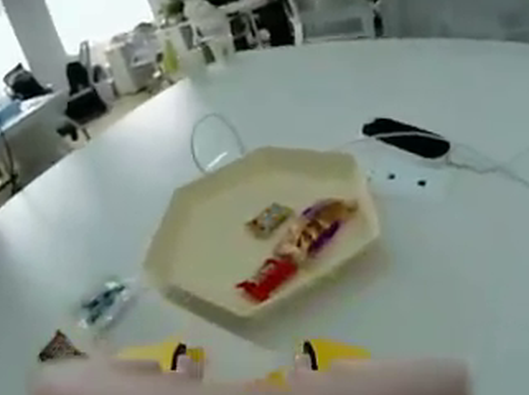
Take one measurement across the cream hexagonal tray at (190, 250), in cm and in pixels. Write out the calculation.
Physical span ≈ 22.3 cm
Edge pixels: (155, 286), (363, 173)
Span in pixels = sqrt((363 - 155)^2 + (286 - 173)^2) = 237 px
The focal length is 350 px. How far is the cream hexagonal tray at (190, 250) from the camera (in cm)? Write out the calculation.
Distance = focal length * physical span / span in pixels = 350 * 22.3 / 237 = 32.9 cm
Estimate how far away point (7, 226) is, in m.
0.521
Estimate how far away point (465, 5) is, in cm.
69.4
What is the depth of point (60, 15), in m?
4.100
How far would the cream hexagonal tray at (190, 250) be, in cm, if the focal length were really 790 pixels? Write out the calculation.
Distance = focal length * physical span / span in pixels = 790 * 22.3 / 237 = 74.3 cm
